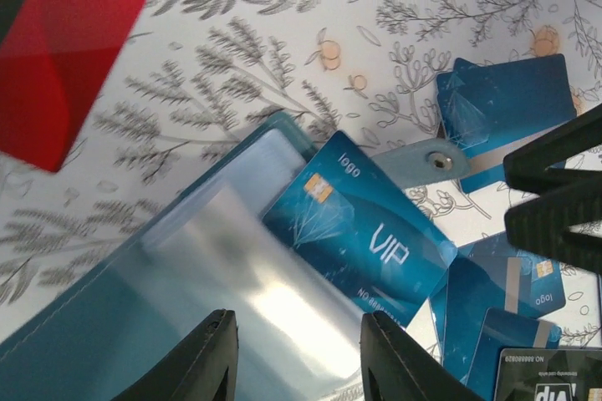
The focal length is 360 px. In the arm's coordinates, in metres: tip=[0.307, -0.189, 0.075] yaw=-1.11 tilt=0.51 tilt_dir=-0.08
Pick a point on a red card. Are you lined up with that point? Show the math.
Red card: at (28, 50)
Where the gripper would land: (268, 288)
Error right in the image ≈ -0.088 m
Error up in the image ≈ 0.093 m
Image right, in the arm's axes = (cos(yaw), sin(yaw)) = (cos(-1.11), sin(-1.11)) = (0.445, -0.896)
Image up, in the arm's axes = (-sin(yaw), cos(yaw)) = (0.896, 0.445)
Move = error right * image right + error up * image up = -0.088 * (0.445, -0.896) + 0.093 * (0.896, 0.445) = (0.044, 0.120) m
Target = tip + move = (0.307, -0.189) + (0.044, 0.120) = (0.351, -0.069) m
Distance to move = sqrt(0.044^2 + 0.120^2) = 0.128 m
Lined up (within 0.02 m)? 0.128 >= 0.02, so no
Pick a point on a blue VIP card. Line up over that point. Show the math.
Blue VIP card: at (345, 219)
Where the gripper would land: (268, 288)
Error right in the image ≈ 0.036 m
Error up in the image ≈ 0.026 m
Image right, in the arm's axes = (cos(yaw), sin(yaw)) = (cos(-1.11), sin(-1.11)) = (0.445, -0.896)
Image up, in the arm's axes = (-sin(yaw), cos(yaw)) = (0.896, 0.445)
Move = error right * image right + error up * image up = 0.036 * (0.445, -0.896) + 0.026 * (0.896, 0.445) = (0.039, -0.021) m
Target = tip + move = (0.307, -0.189) + (0.039, -0.021) = (0.346, -0.210) m
Distance to move = sqrt(0.039^2 + (-0.021)^2) = 0.044 m
Already lined up (within 0.02 m)? 0.044 >= 0.02, so no
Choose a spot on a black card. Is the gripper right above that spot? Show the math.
Black card: at (544, 375)
Where the gripper would land: (268, 288)
Error right in the image ≈ 0.161 m
Error up in the image ≈ -0.067 m
Image right, in the arm's axes = (cos(yaw), sin(yaw)) = (cos(-1.11), sin(-1.11)) = (0.445, -0.896)
Image up, in the arm's axes = (-sin(yaw), cos(yaw)) = (0.896, 0.445)
Move = error right * image right + error up * image up = 0.161 * (0.445, -0.896) + (-0.067) * (0.896, 0.445) = (0.012, -0.174) m
Target = tip + move = (0.307, -0.189) + (0.012, -0.174) = (0.319, -0.363) m
Distance to move = sqrt(0.012^2 + (-0.174)^2) = 0.174 m
Lined up (within 0.02 m)? 0.174 >= 0.02, so no
